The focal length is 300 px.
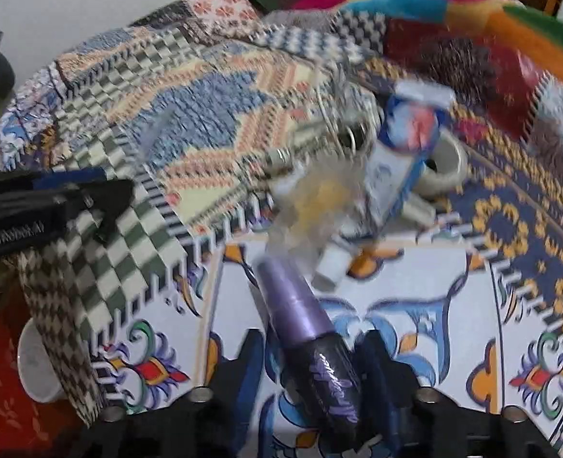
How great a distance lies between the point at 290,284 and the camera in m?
0.116

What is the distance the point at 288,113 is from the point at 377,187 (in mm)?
113

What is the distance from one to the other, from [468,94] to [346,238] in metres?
0.272

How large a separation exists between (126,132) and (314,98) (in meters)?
0.162

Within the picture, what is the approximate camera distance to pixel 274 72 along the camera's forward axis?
0.245 metres

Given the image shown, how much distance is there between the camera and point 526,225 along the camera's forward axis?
0.142 m

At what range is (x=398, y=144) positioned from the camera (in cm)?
11.6

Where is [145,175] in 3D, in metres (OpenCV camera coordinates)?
(-0.096, -0.040, 0.194)

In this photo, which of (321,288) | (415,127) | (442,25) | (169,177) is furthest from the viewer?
(442,25)

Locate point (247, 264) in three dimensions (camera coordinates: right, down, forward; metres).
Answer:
(-0.017, 0.018, 0.149)

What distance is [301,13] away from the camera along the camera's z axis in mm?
423

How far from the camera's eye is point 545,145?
197 mm

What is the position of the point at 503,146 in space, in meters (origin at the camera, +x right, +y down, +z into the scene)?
(0.167, -0.070, 0.176)

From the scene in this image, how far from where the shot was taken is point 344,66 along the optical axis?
0.784 ft

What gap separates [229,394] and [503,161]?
8.75 inches

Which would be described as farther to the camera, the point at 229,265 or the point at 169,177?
the point at 169,177

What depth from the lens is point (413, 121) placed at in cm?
11.2

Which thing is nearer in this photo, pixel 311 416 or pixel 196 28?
pixel 311 416

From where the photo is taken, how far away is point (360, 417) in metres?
0.084

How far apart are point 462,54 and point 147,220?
355 mm

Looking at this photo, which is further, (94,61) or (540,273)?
(94,61)

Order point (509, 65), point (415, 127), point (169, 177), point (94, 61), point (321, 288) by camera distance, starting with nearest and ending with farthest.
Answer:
point (415, 127) → point (321, 288) → point (169, 177) → point (509, 65) → point (94, 61)

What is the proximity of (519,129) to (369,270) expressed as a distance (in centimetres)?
24.8
